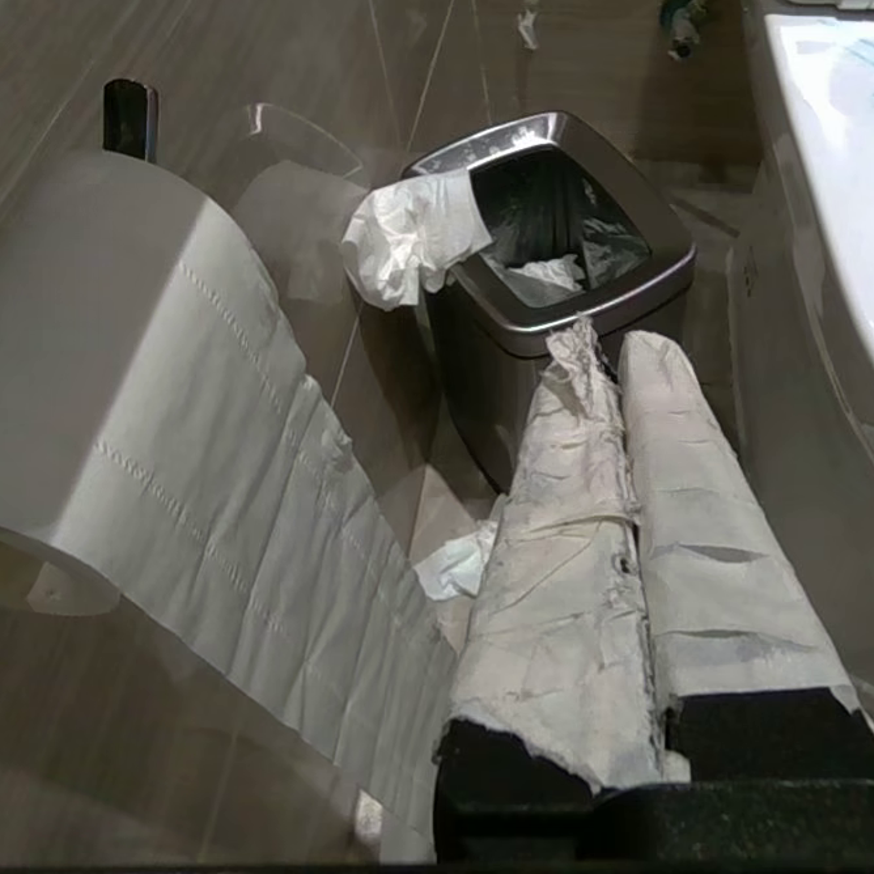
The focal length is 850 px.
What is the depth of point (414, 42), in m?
0.76
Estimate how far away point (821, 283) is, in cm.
49.0
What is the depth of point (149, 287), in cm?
20.6
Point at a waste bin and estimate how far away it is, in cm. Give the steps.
Position in the image: (586, 254)
Endpoints: (435, 347), (638, 171)
Size in the image = √((638 − 435)² + (347 − 171)²) = 269 px
Actual size ≈ 21.9 cm
Distance = focal length × actual size ÷ size in the image = 850 × 21.9 ÷ 269 = 69.2 cm
